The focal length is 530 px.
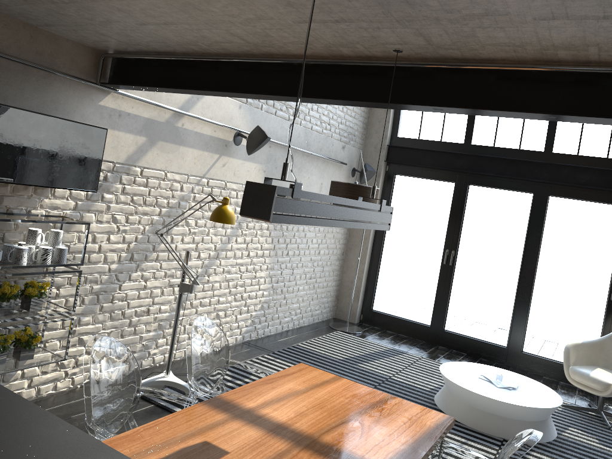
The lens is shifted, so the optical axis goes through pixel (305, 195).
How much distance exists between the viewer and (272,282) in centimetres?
617

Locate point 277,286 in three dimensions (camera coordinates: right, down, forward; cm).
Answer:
(-34, 108, 627)

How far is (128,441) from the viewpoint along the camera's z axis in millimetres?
1928

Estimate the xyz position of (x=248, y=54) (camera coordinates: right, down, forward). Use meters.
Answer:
(-0.33, -0.82, 3.07)

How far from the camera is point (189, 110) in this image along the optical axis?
15.0 feet

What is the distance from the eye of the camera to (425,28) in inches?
84.6

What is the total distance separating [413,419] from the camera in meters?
2.59

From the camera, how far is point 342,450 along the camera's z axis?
2.14 metres

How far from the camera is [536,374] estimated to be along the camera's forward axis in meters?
6.59

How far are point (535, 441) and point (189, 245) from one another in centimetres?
342

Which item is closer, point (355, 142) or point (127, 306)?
point (127, 306)

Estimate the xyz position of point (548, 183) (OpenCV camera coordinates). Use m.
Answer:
(3.08, -0.14, 6.71)

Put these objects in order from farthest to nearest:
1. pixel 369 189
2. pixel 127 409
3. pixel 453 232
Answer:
pixel 453 232, pixel 369 189, pixel 127 409

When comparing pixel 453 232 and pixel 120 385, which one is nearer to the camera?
pixel 120 385

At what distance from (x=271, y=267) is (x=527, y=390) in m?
2.90

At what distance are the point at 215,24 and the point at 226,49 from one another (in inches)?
18.0

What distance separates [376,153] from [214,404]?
227 inches

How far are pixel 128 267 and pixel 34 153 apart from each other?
4.85 feet

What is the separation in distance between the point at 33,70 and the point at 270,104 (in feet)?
8.69

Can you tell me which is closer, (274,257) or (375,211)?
(375,211)

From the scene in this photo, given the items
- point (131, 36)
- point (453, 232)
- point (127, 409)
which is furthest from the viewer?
point (453, 232)

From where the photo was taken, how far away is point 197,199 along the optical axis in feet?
15.8

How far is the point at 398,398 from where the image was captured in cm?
284
